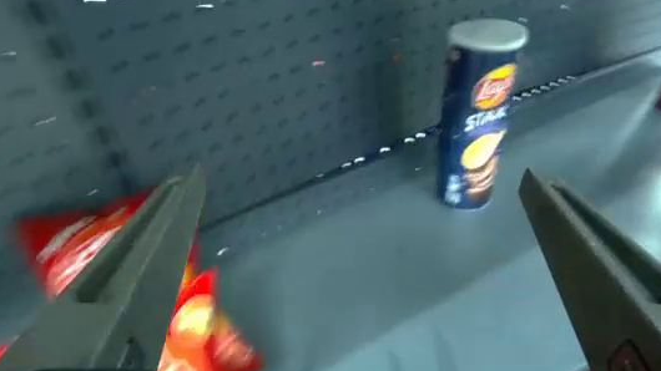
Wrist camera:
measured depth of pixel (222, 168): 15.7 inches
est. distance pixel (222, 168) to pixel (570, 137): 19.8 inches
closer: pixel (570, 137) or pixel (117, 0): pixel (117, 0)
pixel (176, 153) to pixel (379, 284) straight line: 9.2 inches
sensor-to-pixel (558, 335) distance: 13.9 inches
